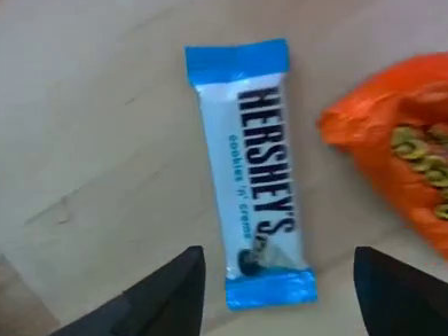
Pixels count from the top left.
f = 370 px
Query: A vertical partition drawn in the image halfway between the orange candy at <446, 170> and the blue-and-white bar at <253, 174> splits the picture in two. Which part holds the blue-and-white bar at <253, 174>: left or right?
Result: Left.
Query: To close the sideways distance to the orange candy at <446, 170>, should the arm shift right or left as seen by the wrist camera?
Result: Right.
